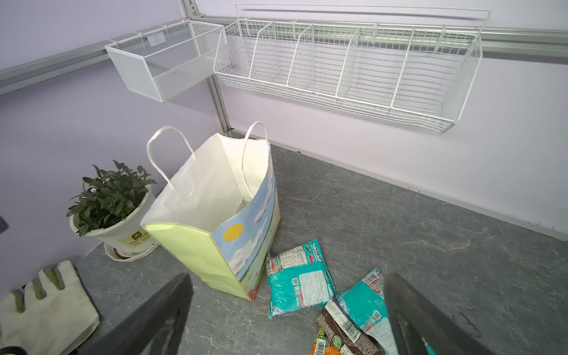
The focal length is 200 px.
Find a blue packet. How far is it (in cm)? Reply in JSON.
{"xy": [300, 284], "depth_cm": 42.8}
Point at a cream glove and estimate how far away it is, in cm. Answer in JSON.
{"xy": [50, 318], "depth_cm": 43.7}
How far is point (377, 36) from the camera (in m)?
0.434
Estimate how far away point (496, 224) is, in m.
0.530
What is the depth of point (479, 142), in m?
0.490
